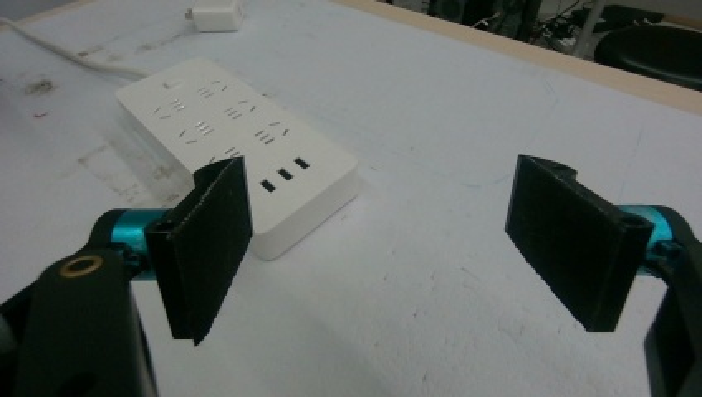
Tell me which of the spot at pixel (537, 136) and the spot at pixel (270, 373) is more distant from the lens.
the spot at pixel (537, 136)

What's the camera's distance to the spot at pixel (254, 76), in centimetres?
approximately 37 cm

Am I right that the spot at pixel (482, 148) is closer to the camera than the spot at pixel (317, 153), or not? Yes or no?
no

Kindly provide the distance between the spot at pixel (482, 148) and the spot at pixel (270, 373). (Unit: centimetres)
approximately 22 cm

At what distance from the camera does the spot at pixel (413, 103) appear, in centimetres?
approximately 33 cm

